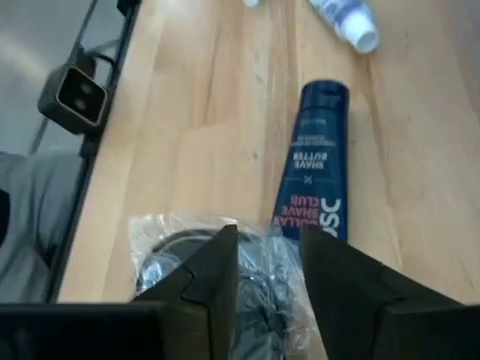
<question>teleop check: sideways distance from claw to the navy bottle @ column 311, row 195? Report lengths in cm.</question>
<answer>right: 2.9 cm</answer>
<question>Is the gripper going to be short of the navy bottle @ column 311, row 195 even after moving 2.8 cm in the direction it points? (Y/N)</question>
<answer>Y</answer>
